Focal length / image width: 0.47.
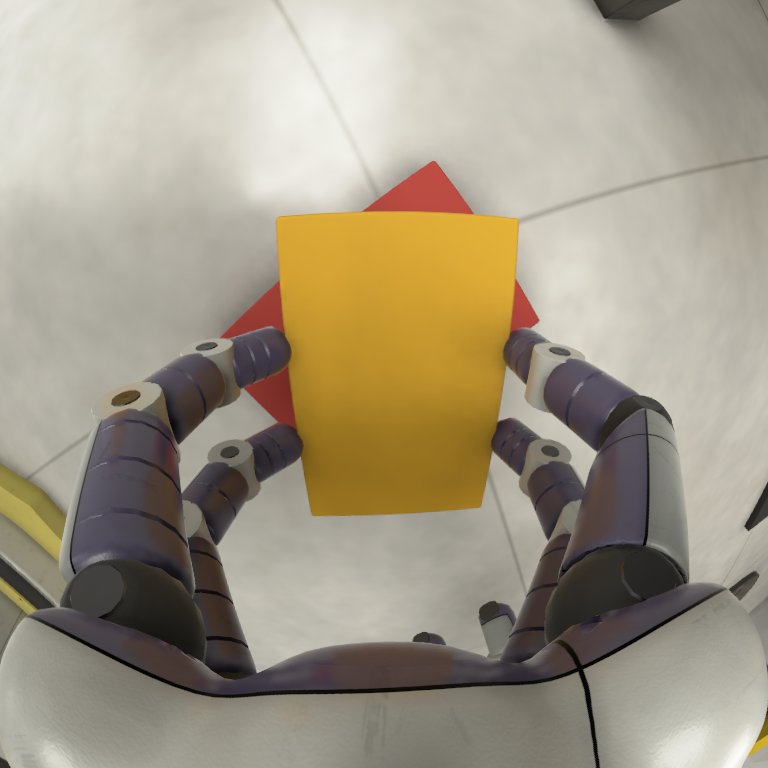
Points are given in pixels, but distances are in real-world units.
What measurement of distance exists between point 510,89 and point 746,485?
94.6 cm

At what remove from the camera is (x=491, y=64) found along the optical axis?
0.220 metres

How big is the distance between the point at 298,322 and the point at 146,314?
234mm

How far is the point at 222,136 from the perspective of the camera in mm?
238

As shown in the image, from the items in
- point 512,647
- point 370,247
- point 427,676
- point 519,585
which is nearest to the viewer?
point 427,676

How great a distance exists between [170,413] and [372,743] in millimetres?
120

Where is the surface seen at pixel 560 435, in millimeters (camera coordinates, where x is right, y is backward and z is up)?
(211, -392, -61)

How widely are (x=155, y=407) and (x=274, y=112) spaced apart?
0.271m

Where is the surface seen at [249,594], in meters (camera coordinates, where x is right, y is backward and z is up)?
(-0.226, -0.505, -0.353)

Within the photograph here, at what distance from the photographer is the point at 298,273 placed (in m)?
0.166

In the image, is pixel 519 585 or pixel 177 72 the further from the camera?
pixel 519 585

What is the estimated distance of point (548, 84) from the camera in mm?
227

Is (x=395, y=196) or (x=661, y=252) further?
(x=661, y=252)

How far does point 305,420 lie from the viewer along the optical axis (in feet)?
0.659

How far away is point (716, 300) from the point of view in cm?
32.4

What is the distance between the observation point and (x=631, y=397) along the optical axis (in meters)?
0.109

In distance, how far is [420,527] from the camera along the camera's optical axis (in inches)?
17.41

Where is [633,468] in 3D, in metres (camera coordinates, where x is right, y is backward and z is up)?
(0.062, -0.073, -0.021)

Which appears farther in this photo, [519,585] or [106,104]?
[519,585]

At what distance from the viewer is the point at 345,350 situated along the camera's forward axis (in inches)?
7.25

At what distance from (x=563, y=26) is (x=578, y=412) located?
37.9 cm

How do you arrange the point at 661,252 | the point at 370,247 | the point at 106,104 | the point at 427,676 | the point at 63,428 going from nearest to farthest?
the point at 427,676 < the point at 370,247 < the point at 106,104 < the point at 661,252 < the point at 63,428

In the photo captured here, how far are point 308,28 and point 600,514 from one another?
37.8 centimetres
